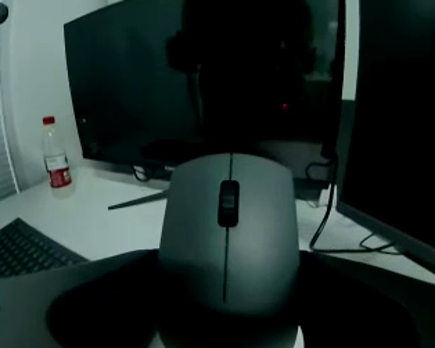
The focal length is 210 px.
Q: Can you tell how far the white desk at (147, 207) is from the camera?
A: 48.5 cm
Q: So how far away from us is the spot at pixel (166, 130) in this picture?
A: 40.0 cm
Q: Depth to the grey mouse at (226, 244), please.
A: 7.6 cm
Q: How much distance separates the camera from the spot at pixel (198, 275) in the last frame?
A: 7.6 cm
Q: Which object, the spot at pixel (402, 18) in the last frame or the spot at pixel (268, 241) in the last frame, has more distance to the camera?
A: the spot at pixel (402, 18) in the last frame
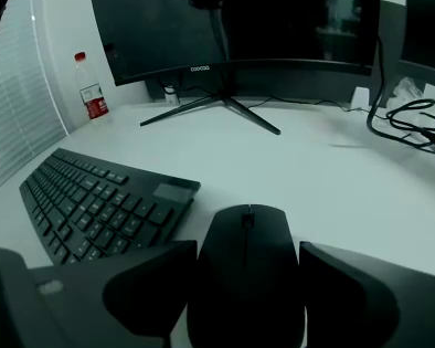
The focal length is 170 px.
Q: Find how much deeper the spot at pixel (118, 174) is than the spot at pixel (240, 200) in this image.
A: 3.6 cm
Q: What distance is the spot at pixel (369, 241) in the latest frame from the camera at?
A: 9.7 cm
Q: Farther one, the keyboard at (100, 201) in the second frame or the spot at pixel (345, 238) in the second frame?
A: the keyboard at (100, 201) in the second frame
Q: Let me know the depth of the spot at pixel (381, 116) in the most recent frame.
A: 23.7 cm
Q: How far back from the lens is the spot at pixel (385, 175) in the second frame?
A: 13.6 cm
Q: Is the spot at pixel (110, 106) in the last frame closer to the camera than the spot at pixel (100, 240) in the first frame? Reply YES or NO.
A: NO
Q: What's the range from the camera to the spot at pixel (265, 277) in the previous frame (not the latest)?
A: 7.4 cm
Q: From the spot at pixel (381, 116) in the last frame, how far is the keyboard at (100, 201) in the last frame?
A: 50.0 cm
